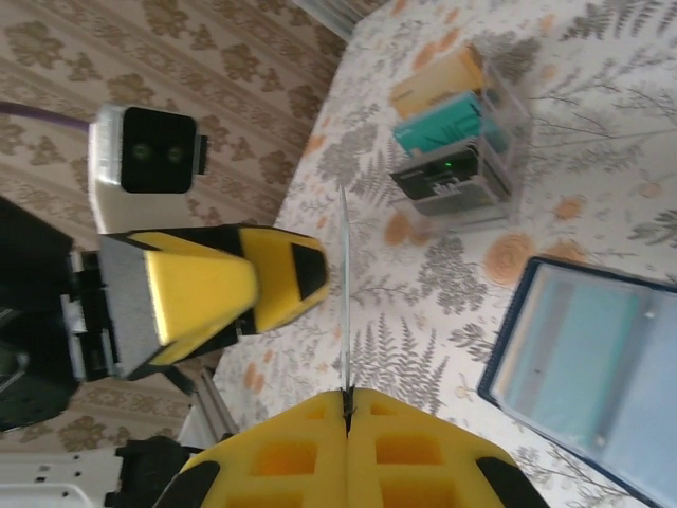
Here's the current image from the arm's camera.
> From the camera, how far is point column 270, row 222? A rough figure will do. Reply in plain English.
Looking through the camera, point column 270, row 222 is about 32 inches away.
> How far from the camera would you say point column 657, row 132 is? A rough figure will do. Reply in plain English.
From the viewpoint of this photo, point column 657, row 132 is 10 inches away.
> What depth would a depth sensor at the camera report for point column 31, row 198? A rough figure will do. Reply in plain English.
Point column 31, row 198 is at a depth of 24 inches.
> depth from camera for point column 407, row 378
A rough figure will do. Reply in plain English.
The distance from the camera to point column 407, row 378 comes out to 14 inches.
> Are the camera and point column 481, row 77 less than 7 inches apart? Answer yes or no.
No
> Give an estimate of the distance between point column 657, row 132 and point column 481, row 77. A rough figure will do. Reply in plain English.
The Euclidean distance from point column 657, row 132 to point column 481, row 77 measures 5 inches.
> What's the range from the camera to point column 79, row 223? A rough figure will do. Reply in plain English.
By my estimate, point column 79, row 223 is 26 inches from the camera.
